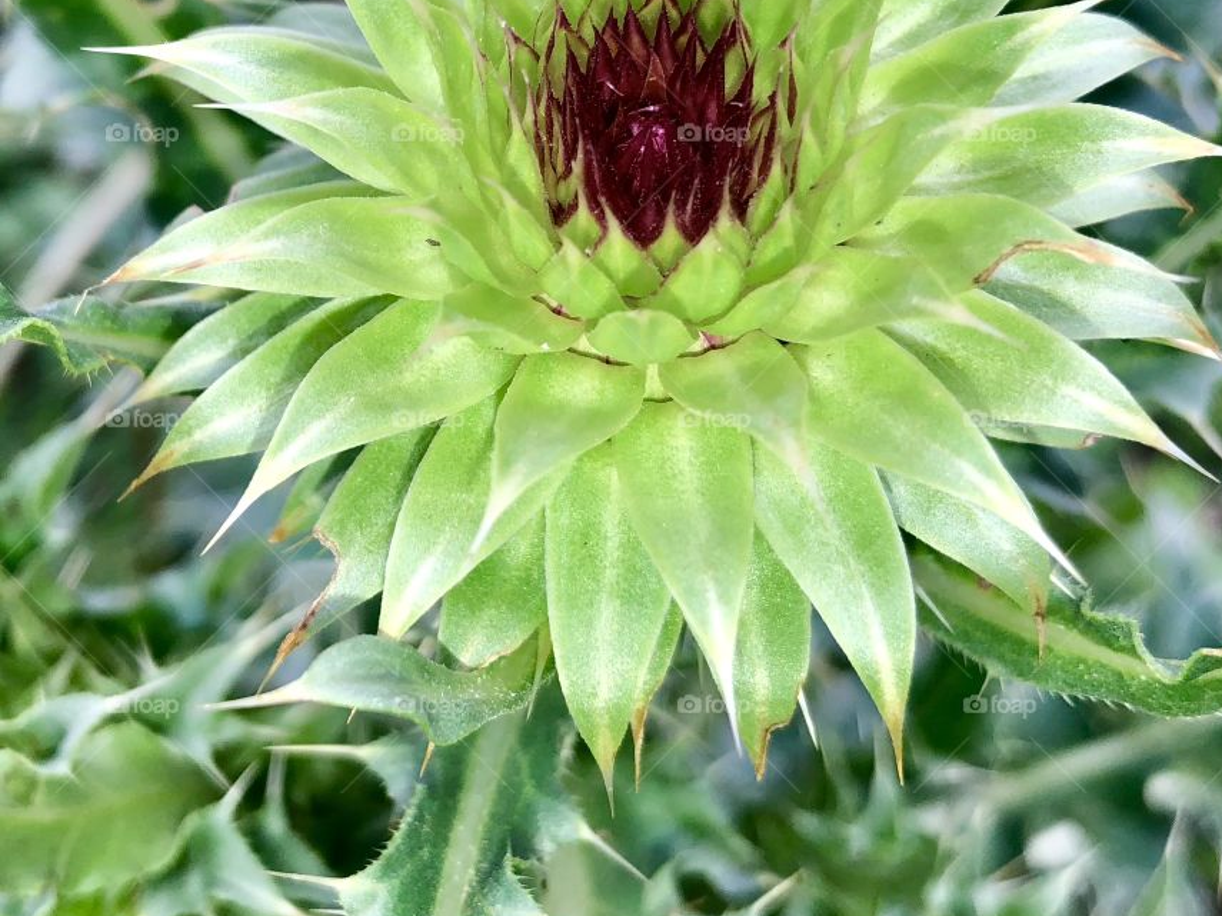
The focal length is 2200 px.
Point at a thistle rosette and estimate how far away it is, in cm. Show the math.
Position in the image: (666, 236)
Opposite edges: (125, 270), (1166, 202)
Size in pixels = √((1166 - 125)² + (270 - 202)²) = 1043 px
Real size ≈ 5.9 cm
Depth = focal length × real size / size in pixels = 2200 × 5.9 / 1043 = 12.4 cm
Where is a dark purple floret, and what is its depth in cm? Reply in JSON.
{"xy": [655, 117], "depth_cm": 12.7}
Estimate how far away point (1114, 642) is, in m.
0.131
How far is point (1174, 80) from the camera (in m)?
0.167
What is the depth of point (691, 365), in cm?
12.1
